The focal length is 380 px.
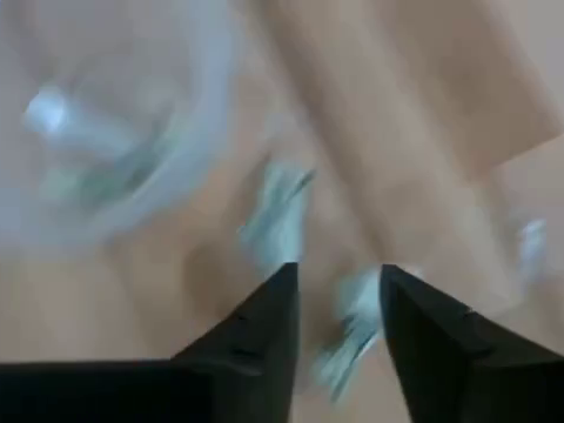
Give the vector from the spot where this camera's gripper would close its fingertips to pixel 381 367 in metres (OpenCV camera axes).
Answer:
(0.020, 0.039, 0.032)

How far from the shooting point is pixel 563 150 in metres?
0.14

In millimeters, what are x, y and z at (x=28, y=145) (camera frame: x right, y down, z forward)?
(-110, -29, 171)

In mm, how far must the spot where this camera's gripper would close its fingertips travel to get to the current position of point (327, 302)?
40

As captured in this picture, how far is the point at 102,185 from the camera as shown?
16.4 cm

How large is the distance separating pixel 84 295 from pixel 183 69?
0.10 m

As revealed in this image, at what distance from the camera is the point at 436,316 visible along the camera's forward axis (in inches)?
2.77

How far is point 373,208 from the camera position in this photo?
0.476 ft

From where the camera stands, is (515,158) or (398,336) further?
(515,158)

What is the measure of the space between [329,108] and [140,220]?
90 millimetres

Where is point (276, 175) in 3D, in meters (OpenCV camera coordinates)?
(-0.002, -0.014, 0.152)

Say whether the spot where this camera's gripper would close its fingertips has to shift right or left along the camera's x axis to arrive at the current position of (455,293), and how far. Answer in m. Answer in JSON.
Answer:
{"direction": "right", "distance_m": 0.047}

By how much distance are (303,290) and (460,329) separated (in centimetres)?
8.6

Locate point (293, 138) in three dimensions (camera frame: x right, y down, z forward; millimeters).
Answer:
(5, -29, 153)

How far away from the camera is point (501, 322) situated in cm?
13.4

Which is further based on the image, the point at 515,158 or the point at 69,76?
the point at 69,76

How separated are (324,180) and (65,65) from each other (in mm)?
124

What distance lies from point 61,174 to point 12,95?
0.144 feet

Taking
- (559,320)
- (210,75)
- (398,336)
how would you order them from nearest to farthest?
(398,336) < (559,320) < (210,75)

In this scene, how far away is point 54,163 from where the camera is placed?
169mm

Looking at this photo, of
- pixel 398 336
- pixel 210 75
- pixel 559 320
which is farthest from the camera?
pixel 210 75

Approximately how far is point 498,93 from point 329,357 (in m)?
0.12

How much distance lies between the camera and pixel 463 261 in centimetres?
13.8

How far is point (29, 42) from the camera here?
0.572ft

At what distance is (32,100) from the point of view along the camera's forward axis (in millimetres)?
172

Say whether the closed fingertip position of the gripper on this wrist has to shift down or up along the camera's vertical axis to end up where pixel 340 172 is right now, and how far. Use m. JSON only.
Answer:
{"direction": "up", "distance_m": 0.034}

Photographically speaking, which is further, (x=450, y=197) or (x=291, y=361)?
(x=450, y=197)
